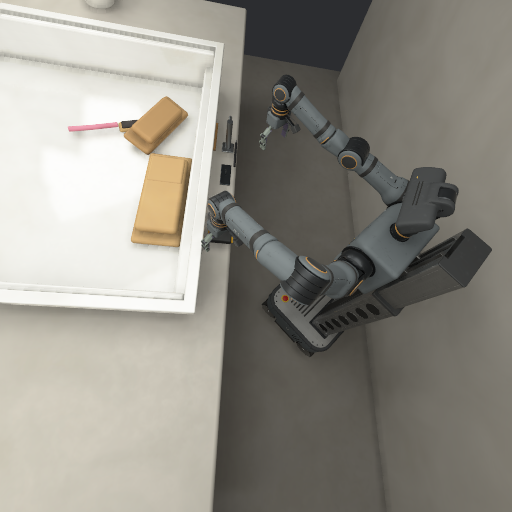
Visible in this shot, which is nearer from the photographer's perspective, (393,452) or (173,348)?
(173,348)

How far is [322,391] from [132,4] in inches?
105.60

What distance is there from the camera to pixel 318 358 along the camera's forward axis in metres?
1.835

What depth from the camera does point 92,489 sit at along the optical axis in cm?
87.4

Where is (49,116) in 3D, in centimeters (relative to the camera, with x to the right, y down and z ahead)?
(-97.2, -65.7, 132.8)

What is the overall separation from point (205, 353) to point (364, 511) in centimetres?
140.6

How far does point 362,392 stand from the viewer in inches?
70.81

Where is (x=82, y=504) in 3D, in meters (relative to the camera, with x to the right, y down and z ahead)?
(-0.528, 0.756, 0.858)

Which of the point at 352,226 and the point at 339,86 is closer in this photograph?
the point at 352,226

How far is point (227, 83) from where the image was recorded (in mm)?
1621

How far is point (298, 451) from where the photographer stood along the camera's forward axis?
5.326ft

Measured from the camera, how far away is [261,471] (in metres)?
1.561

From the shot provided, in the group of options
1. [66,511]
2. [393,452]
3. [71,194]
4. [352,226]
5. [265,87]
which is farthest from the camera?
[265,87]

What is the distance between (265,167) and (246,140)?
0.311 meters

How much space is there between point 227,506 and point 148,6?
2.939m

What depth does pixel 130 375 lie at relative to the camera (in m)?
1.004

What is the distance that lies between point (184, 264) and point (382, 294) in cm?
72.7

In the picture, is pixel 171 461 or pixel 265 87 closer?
pixel 171 461

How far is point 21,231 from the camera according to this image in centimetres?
111.0

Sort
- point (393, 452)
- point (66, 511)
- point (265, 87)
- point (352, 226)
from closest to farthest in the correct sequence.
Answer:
point (66, 511) → point (393, 452) → point (352, 226) → point (265, 87)

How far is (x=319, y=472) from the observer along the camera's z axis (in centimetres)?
160.1

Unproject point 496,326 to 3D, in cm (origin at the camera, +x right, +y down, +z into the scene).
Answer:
(90.1, 26.4, 105.7)

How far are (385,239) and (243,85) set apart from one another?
7.963 feet
